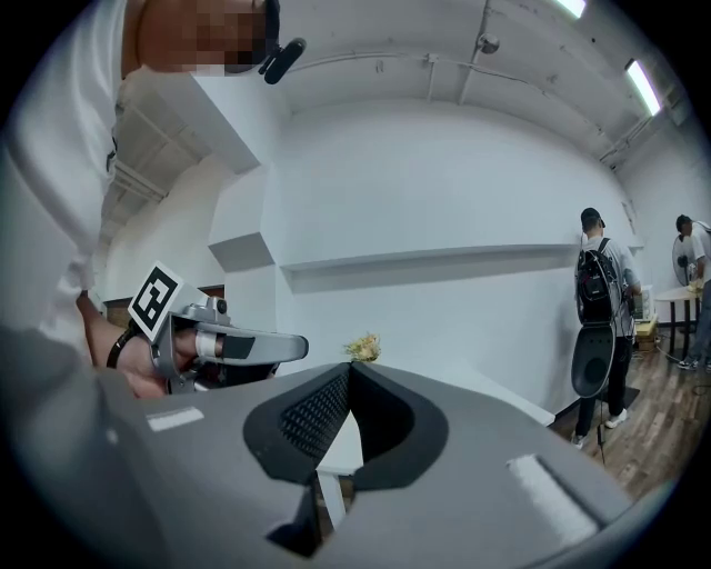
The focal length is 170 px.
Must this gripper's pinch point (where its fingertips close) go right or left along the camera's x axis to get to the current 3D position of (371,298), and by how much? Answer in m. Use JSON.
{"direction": "right", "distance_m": 0.106}

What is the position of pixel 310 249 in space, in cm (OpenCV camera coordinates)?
(-24.6, -18.0, 90.1)

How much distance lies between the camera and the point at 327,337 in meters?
0.982

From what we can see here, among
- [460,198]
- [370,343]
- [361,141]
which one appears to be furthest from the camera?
[361,141]

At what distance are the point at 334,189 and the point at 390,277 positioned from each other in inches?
24.94

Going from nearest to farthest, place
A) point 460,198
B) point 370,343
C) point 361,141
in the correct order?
1. point 370,343
2. point 460,198
3. point 361,141

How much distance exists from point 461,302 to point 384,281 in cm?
48.7

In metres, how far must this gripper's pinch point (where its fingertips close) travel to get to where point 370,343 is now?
0.694

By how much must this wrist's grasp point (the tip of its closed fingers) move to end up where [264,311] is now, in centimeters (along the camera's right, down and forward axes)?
(-49.0, 11.2, 74.8)

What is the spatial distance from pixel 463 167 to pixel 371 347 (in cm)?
125.9

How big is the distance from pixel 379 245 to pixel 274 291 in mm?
617

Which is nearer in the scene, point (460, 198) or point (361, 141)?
point (460, 198)

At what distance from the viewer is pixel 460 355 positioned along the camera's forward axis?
858 mm

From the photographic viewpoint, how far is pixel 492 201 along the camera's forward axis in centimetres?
81.3

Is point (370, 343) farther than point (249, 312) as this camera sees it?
No

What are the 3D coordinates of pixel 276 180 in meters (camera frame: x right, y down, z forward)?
(-0.506, -0.651, 0.922)

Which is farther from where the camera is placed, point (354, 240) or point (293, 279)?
point (293, 279)

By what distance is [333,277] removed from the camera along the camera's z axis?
1.033 m

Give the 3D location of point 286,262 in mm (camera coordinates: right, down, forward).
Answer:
(-392, -109, 912)

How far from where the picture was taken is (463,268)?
93.2cm

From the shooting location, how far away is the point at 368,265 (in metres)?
1.015

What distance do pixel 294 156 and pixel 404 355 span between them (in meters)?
1.559

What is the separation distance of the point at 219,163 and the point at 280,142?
0.820 metres

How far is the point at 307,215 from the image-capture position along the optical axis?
0.937 metres

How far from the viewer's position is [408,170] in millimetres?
908

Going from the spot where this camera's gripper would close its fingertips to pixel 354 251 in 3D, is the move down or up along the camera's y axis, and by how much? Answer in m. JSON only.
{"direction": "up", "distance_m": 0.212}

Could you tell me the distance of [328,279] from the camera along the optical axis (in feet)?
3.397
